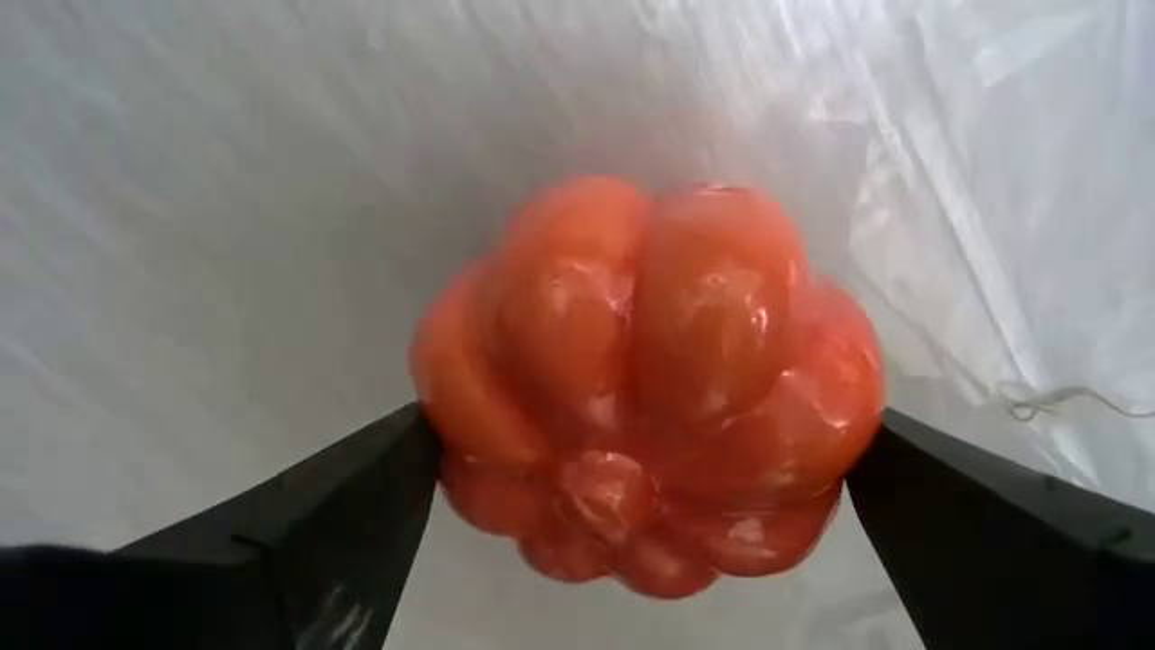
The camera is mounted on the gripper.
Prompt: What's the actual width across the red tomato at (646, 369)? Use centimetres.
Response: 6.8

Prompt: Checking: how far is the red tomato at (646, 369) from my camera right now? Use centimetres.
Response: 8.2

